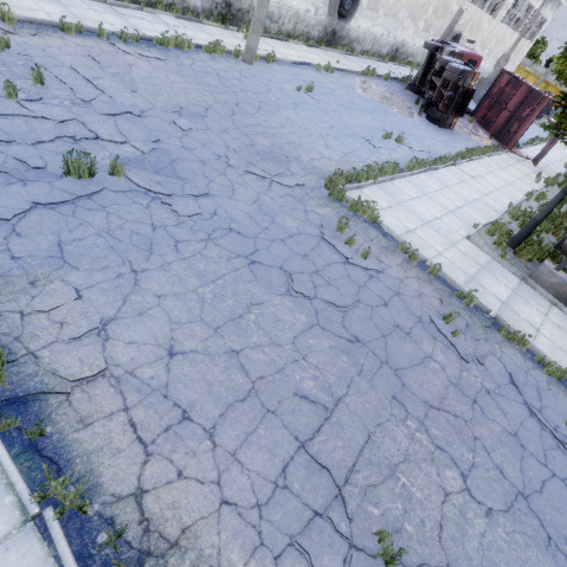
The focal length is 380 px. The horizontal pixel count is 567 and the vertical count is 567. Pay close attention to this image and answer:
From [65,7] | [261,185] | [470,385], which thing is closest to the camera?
[470,385]

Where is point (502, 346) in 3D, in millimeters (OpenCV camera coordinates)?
(4733, 1383, 8151)

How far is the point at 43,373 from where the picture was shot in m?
4.19

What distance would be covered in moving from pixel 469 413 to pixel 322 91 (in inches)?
612

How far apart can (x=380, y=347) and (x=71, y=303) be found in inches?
193

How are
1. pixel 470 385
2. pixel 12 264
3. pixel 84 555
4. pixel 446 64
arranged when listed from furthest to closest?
pixel 446 64 > pixel 470 385 > pixel 12 264 > pixel 84 555

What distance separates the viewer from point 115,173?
733 centimetres

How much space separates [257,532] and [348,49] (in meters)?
29.5

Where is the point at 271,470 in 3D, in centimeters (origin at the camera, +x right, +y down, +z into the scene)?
(-14, 224, 435)

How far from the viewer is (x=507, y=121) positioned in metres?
24.3

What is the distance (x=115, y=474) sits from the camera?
3.74 metres

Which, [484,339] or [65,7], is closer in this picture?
[484,339]

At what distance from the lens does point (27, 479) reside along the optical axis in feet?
11.3

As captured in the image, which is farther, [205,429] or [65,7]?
[65,7]

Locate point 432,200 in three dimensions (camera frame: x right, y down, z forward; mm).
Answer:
(4966, -2710, 12932)

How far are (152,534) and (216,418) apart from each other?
1.40m

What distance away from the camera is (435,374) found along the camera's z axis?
667 centimetres

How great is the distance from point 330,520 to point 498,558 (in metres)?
2.37

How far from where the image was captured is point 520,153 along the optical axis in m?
24.3

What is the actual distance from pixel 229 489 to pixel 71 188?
18.2 feet

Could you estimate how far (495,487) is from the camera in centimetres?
537

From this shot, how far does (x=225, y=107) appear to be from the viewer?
12.0 metres

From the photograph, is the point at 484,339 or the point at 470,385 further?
the point at 484,339
